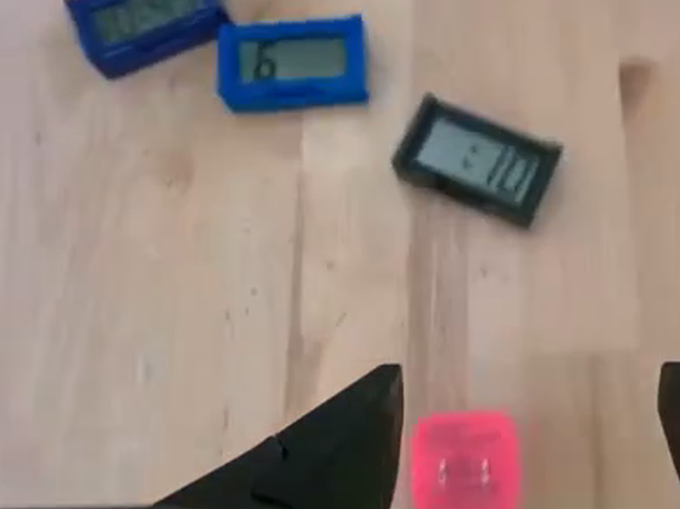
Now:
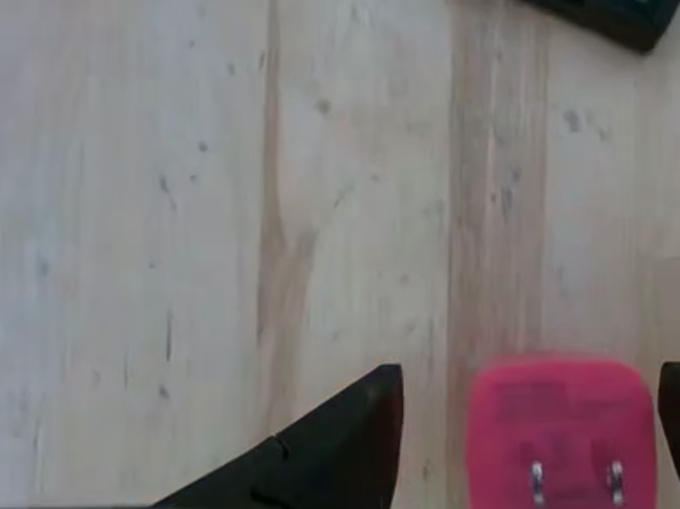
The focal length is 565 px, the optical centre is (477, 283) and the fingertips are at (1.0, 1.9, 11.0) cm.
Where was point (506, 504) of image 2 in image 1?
[436, 496]
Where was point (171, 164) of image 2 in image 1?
[233, 302]
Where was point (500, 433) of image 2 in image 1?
[433, 453]
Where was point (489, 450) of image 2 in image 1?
[426, 464]
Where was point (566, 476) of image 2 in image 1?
[470, 479]
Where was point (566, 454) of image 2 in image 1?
[471, 467]
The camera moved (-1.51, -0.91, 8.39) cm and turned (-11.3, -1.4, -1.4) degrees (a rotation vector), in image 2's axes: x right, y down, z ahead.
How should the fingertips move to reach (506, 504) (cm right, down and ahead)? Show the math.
In image 1: (436, 496)
Lens distortion: small
With the camera's turn undone = (436, 496) rotated by (11.3, 1.4, 1.4) degrees = (448, 375)
Shift in y = 375 − 504 = -129 px
Pixels from centre = 375 − 283 = 92 px
Depth = (focal length × move down − pixels from centre × move ahead) / shift = (565 × (-0.91) − 92 × 8.39) / (-129) = (-514.15 − 771.88) / (-129) = -1286.03 / (-129) = 10.0 cm
Right of the camera = (x − centre x) × depth / focal length = (506 − 477) × 10.0 / 565 = 0.5 cm
Down from the camera = (y − centre y) × depth / focal length = (504 − 283) × 10.0 / 565 = 3.9 cm
Offset = (right, down, depth) − fingertips = (0.5, 3.9, 10.0) − (1.0, 1.9, 11.0) = (-0.5, 2.0, -1.0) cm
Between the fingers? maybe
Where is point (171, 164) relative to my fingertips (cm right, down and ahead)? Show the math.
In image 1: (233, 302)
Lens distortion: small
With the camera's turn undone = (233, 302) rotated by (11.3, 1.4, 1.4) degrees = (247, 184)
Shift in x = 247 − 171 = 76 px
Pixels from centre = 247 − 477 = -230 px
Depth = (focal length × move right − pixels from centre × move ahead) / shift = (565 × (-1.51) − (-230) × 8.39) / 76 = (-853.15 − (-1929.7)) / 76 = 1076.55 / 76 = 14.2 cm
Right of the camera = (x − centre x) × depth / focal length = (171 − 477) × 14.2 / 565 = -7.7 cm
Down from the camera = (y − centre y) × depth / focal length = (164 − 283) × 14.2 / 565 = -3.0 cm
Offset = (right, down, depth) − fingertips = (-7.7, -3.0, 14.2) − (1.0, 1.9, 11.0) = (-8.7, -4.9, 3.2) cm
Between the fingers? no
